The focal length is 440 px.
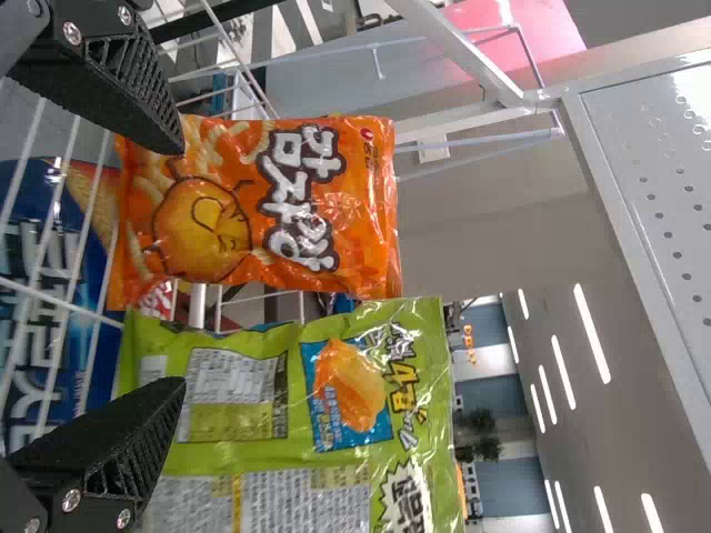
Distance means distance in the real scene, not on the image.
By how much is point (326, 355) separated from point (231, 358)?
59 mm

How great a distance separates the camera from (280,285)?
338mm

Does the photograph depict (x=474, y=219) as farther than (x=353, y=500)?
Yes

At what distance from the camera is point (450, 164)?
1563 millimetres

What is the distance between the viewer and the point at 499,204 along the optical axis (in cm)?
156.2

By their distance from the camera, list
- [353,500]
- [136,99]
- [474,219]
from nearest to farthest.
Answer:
[136,99], [353,500], [474,219]

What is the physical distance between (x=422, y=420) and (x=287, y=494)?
0.093 m

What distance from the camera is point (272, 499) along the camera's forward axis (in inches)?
9.66

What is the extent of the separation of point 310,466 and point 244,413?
0.049m

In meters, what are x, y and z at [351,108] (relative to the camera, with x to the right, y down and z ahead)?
(-0.039, -0.687, 1.923)

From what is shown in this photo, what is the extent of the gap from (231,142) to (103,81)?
216 millimetres

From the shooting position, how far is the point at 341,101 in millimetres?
1933

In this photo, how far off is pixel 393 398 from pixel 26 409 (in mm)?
231

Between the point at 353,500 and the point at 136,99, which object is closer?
the point at 136,99

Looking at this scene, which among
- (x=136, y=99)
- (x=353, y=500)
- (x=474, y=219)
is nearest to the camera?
(x=136, y=99)

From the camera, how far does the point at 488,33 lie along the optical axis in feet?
5.668

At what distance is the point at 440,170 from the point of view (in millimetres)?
1578

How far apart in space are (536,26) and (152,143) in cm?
212.2

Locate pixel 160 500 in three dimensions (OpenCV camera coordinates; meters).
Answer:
(-0.112, 0.133, 0.243)

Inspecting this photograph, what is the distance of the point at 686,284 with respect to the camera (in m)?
0.279

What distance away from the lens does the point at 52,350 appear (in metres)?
0.285

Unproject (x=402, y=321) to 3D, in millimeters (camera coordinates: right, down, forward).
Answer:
(29, 40, 304)

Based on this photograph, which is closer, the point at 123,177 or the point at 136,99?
the point at 136,99
